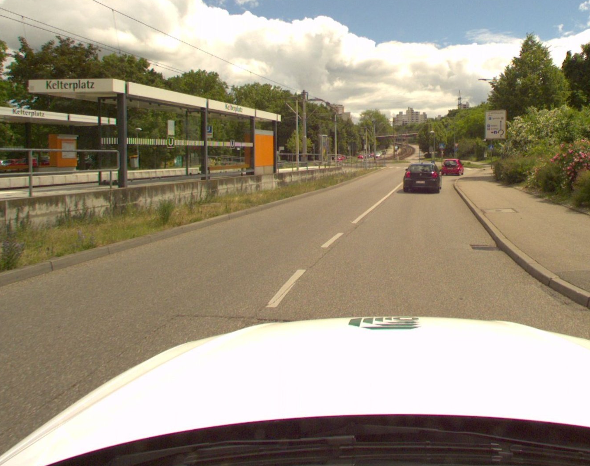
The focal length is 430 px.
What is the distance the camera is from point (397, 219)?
10.9 meters

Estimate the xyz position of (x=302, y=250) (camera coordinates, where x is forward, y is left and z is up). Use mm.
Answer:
(7469, -190, -269)

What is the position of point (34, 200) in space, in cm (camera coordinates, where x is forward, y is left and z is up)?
(925, 478, 71)

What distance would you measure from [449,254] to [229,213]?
653 centimetres

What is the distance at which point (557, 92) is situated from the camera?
1010 inches

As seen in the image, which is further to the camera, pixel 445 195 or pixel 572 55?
pixel 572 55

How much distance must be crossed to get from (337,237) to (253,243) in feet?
5.14

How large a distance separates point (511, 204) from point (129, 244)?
10.3 metres

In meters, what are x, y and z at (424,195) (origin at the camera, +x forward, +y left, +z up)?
(17.59, -5.55, 1.49)

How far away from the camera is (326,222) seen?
10687 mm

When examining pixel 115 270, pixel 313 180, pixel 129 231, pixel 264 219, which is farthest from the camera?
pixel 313 180

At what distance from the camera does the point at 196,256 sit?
7391 mm

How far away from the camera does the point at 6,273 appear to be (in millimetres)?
6281

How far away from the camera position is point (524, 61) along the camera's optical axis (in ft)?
88.0

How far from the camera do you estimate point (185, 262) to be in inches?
275

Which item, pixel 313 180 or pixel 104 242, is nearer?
pixel 104 242

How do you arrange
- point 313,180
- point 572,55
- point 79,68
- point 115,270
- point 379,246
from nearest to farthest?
point 115,270, point 379,246, point 313,180, point 79,68, point 572,55

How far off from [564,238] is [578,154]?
22.1ft

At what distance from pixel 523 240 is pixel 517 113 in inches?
976

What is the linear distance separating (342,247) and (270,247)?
1244mm

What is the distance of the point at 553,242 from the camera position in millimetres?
6764

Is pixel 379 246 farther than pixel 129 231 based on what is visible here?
No

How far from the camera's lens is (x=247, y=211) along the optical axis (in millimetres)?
12311
